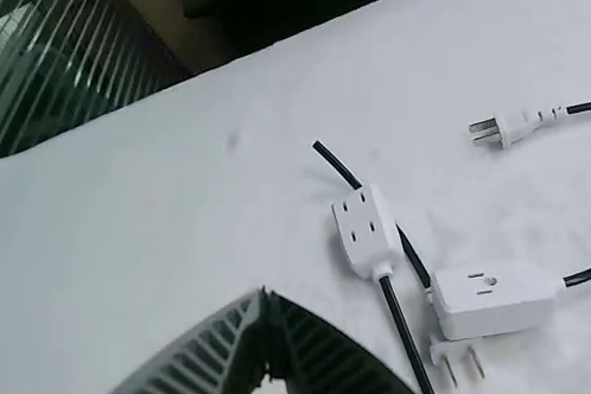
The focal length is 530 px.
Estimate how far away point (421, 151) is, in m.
0.341
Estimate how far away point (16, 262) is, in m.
0.502
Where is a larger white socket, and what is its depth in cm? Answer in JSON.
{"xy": [496, 296], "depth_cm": 23.9}
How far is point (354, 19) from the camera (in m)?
0.473
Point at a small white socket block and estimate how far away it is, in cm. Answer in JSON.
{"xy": [363, 228], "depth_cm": 29.6}
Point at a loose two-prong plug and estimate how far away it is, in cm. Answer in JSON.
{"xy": [449, 350], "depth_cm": 25.2}
